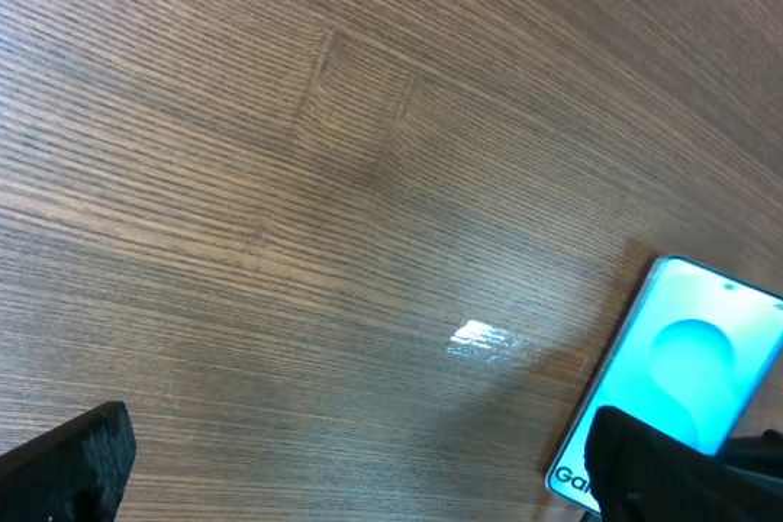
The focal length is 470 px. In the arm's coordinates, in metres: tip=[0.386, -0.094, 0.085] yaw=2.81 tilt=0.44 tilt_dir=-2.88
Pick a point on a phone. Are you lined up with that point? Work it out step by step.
Phone: pixel (706, 325)
Spot straight below the gripper: (274, 296)
Offset right in the picture ~ 0.222 m
Offset up in the picture ~ -0.030 m
Picture right, in the arm's axes = (cos(yaw), sin(yaw)) = (cos(2.81), sin(2.81)) = (-0.946, 0.326)
Picture up, in the arm's axes = (-sin(yaw), cos(yaw)) = (-0.326, -0.946)
Move = offset right * picture right + offset up * picture up = 0.222 * (-0.946, 0.326) + (-0.030) * (-0.326, -0.946) = (-0.200, 0.101) m
New position = tip + move = (0.386, -0.094) + (-0.200, 0.101) = (0.186, 0.007) m
Distance to move = sqrt((-0.200)**2 + 0.101**2) = 0.224 m
Lined up (within 0.02 m)? 0.224 >= 0.02, so no
